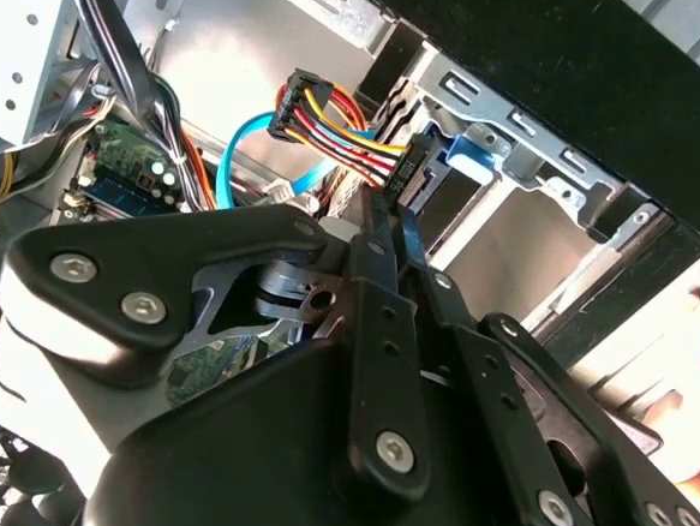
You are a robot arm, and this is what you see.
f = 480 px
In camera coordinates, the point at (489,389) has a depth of 8.6 centimeters.
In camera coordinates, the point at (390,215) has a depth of 15.5 centimeters.
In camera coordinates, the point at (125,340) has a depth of 6.6 centimeters.
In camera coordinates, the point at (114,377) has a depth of 6.9 centimeters.
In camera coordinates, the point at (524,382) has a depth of 10.8 centimeters.
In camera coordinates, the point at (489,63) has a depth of 13.2 centimeters.
